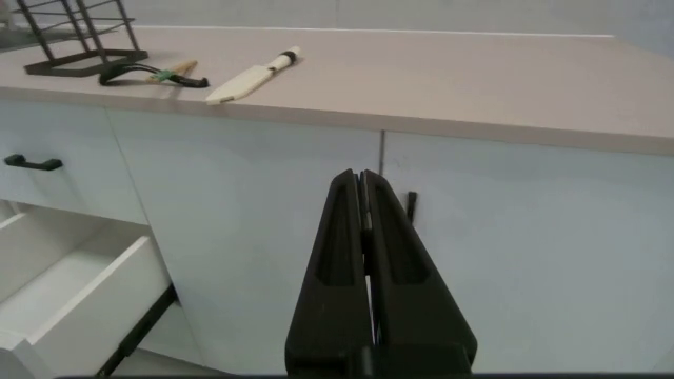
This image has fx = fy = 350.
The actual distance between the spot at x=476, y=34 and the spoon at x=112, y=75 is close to 79.0 centimeters.
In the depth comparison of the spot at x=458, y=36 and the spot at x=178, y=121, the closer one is the spot at x=178, y=121.
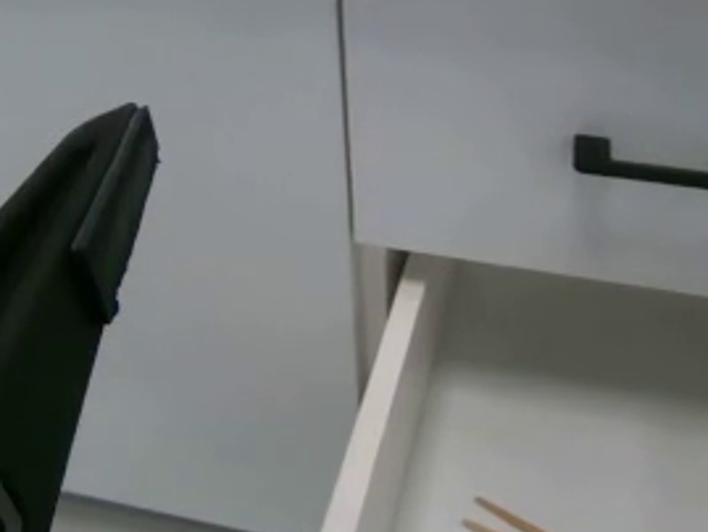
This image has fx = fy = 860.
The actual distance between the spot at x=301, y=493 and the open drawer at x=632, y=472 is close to 30.3 centimeters.
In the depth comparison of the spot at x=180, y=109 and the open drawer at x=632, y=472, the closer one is the spot at x=180, y=109.
